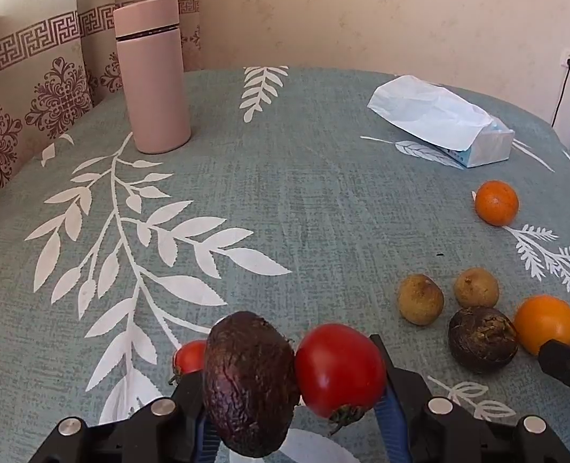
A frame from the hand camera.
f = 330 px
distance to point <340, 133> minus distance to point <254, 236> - 123mm.
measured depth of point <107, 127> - 369mm.
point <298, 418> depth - 131mm.
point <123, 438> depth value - 59mm.
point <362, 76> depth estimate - 451mm.
